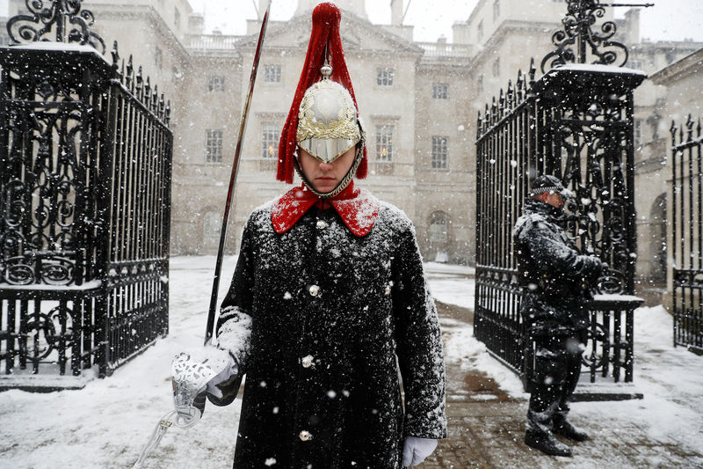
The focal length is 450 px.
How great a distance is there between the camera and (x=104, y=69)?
16.6ft

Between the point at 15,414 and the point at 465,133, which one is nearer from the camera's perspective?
the point at 15,414

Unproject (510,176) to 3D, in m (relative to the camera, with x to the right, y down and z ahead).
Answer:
(2.26, -0.82, 6.36)

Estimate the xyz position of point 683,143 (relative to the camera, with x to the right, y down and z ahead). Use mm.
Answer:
(5332, -1455, 7219)

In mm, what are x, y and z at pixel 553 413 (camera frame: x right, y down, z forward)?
(1746, 1545, 3889)

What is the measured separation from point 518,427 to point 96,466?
141 inches

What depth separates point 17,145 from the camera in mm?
5023

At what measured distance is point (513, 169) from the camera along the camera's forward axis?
618 centimetres

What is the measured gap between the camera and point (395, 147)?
28422 millimetres

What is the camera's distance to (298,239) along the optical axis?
1845mm

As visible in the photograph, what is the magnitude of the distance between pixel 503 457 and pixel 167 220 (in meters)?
6.21

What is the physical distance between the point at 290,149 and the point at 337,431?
114 cm

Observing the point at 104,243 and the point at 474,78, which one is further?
the point at 474,78

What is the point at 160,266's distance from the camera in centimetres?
712

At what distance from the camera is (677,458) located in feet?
12.0

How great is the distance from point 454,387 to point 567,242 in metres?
2.30

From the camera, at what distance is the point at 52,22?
5098mm

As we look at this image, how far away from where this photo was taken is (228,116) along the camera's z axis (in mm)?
32125

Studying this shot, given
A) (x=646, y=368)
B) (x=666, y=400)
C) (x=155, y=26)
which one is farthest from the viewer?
(x=155, y=26)

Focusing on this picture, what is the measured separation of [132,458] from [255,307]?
8.22 ft

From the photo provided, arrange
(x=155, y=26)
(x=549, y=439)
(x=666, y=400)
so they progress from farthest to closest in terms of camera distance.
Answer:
(x=155, y=26)
(x=666, y=400)
(x=549, y=439)

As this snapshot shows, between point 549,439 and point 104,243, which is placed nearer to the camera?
point 549,439

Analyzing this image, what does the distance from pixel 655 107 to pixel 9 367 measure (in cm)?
3272
